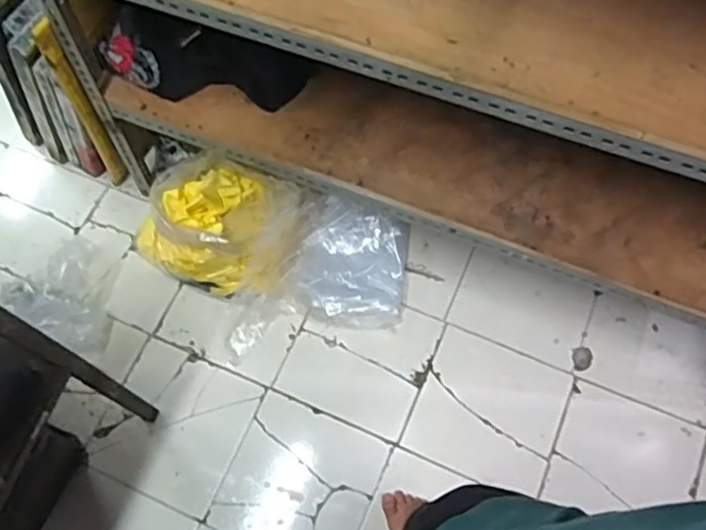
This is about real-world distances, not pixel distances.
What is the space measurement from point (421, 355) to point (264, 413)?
0.370m

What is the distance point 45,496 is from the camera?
1.374 meters

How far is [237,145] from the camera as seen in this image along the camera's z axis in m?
1.269

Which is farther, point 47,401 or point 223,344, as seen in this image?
point 223,344

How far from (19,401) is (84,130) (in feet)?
2.245

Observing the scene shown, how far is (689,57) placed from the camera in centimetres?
84.3

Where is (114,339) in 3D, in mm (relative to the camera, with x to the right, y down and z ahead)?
(-546, 172, 1537)

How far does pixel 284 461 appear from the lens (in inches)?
56.50

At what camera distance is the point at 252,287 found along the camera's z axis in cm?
149.1

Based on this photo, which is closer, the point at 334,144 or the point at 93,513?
the point at 334,144

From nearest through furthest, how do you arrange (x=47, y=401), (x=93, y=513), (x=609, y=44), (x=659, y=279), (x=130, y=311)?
(x=609, y=44) → (x=47, y=401) → (x=659, y=279) → (x=93, y=513) → (x=130, y=311)

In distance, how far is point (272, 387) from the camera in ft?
4.862

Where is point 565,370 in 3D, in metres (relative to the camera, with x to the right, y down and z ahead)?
(0.471, 0.233, 1.485)

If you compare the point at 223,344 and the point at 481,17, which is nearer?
the point at 481,17

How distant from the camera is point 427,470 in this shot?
4.577ft

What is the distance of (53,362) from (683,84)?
959 mm

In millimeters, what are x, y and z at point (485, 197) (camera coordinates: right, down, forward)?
(238, -122, 1206)

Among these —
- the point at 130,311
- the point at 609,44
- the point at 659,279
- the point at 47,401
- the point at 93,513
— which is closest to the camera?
the point at 609,44

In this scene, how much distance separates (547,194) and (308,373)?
0.650 meters

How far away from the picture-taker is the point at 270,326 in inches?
60.05

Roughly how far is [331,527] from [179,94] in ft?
3.010

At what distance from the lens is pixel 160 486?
141.9 cm

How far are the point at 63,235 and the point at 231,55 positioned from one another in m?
0.714
